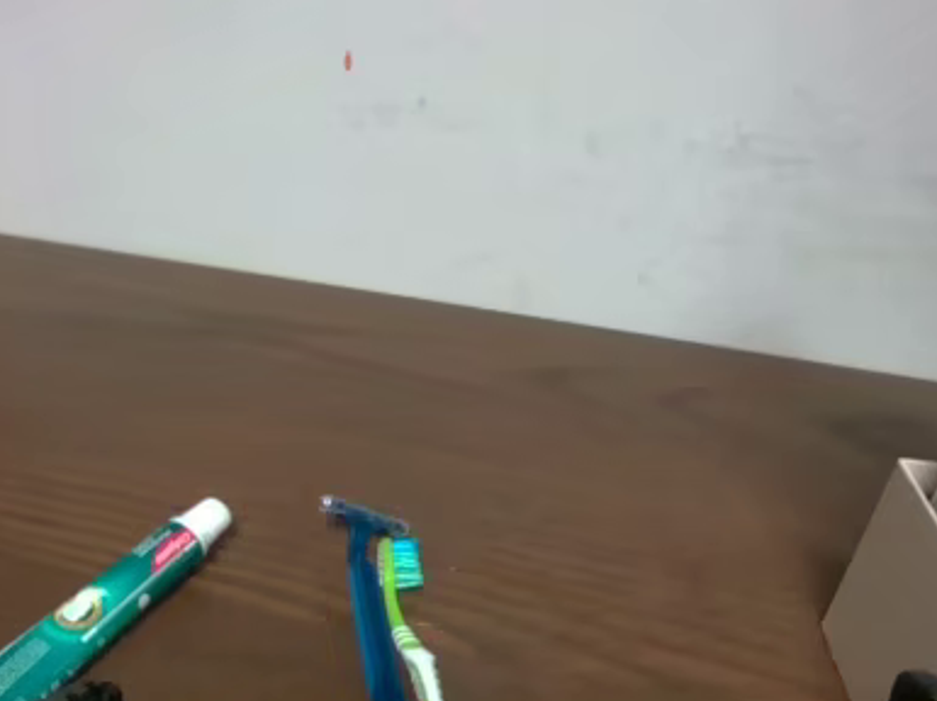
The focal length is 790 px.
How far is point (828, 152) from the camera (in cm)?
52.4
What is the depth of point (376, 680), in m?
0.294
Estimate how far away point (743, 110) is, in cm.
51.8
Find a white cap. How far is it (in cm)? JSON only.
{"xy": [208, 517], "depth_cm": 34.6}
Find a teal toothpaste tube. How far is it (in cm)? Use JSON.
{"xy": [52, 653], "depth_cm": 28.3}
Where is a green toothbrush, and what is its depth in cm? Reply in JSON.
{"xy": [397, 553], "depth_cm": 35.5}
